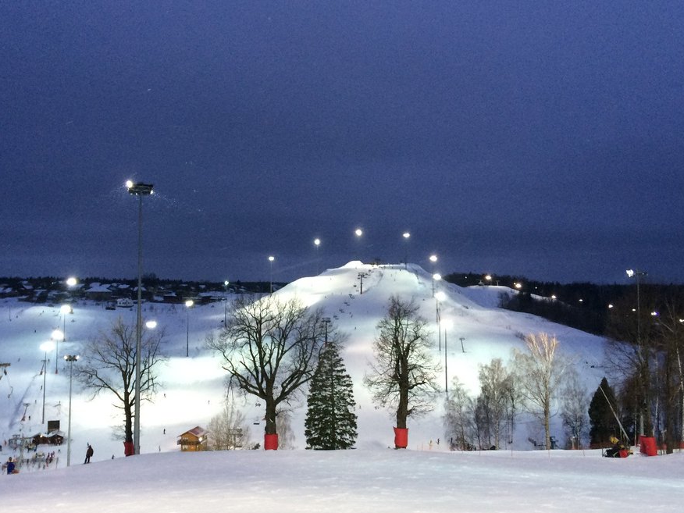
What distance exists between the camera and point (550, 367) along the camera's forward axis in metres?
62.7

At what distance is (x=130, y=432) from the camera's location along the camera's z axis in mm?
47375

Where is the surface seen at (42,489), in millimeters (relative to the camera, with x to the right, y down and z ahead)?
(-8452, 6576, 20342)

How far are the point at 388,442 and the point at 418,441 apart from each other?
13.2 feet

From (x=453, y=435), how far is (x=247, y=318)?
30044 mm

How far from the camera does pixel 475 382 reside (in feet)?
260

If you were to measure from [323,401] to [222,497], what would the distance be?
132 feet

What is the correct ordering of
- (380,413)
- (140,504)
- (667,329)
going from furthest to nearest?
(380,413), (667,329), (140,504)

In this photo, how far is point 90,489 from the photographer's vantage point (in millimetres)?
19955

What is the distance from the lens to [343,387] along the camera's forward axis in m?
69.1

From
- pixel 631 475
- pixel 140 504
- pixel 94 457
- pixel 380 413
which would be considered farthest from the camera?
pixel 380 413

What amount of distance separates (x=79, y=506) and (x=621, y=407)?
210 ft

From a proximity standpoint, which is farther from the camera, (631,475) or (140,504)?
(631,475)

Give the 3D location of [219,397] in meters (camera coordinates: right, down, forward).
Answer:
(-12.99, 14.94, 76.63)

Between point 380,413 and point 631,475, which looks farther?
point 380,413

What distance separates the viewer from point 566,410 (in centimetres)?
7582

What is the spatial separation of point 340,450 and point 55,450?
4210cm

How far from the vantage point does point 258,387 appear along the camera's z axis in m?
40.1

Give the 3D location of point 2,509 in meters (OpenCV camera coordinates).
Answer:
(-7.67, 5.73, 16.27)

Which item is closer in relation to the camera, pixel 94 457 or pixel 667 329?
pixel 667 329

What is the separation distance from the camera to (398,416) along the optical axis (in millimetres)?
40566

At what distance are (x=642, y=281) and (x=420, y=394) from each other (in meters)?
26.7

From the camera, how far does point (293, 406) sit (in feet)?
244
